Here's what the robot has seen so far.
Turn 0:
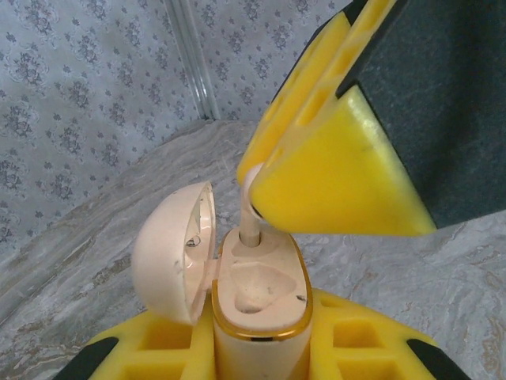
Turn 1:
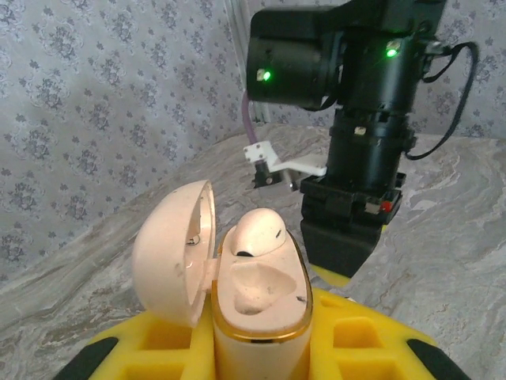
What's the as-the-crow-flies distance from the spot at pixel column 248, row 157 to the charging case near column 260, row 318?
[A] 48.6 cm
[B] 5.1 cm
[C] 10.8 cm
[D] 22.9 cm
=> [D] 22.9 cm
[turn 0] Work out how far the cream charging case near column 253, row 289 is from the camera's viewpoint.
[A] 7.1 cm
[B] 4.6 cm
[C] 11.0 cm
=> [A] 7.1 cm
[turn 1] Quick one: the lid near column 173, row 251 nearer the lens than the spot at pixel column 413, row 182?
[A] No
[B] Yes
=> [B] Yes
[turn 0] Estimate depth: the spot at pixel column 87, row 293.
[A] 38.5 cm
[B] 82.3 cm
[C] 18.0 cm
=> [A] 38.5 cm
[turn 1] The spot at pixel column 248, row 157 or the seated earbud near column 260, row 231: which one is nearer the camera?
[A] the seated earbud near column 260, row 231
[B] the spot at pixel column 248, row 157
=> [A] the seated earbud near column 260, row 231
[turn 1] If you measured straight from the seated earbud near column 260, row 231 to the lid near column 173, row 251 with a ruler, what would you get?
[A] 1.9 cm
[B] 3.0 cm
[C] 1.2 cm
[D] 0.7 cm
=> [B] 3.0 cm
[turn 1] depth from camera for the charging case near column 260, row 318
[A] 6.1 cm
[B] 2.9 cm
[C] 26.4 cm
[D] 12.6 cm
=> [A] 6.1 cm
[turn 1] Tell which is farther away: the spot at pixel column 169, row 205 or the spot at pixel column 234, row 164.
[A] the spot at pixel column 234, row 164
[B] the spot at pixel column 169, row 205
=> [A] the spot at pixel column 234, row 164
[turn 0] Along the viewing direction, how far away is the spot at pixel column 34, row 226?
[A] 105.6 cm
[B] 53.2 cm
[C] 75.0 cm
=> [B] 53.2 cm
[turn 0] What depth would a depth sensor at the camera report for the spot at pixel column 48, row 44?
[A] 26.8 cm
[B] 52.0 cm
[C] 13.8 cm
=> [B] 52.0 cm
